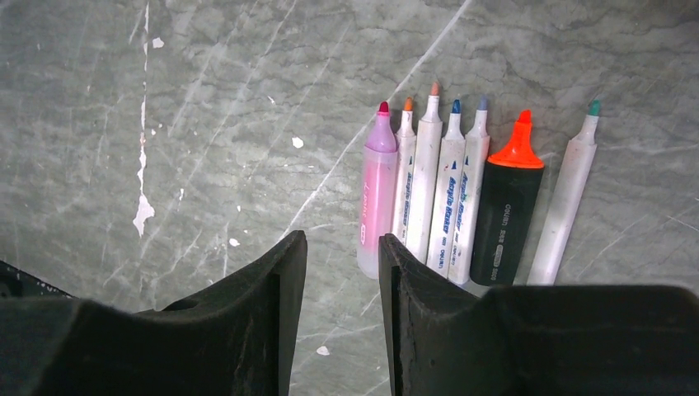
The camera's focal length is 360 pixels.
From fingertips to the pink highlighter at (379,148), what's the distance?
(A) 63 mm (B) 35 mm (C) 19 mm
A
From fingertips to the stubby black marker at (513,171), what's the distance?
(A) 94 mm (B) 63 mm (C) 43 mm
A
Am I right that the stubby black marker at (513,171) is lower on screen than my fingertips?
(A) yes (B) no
B
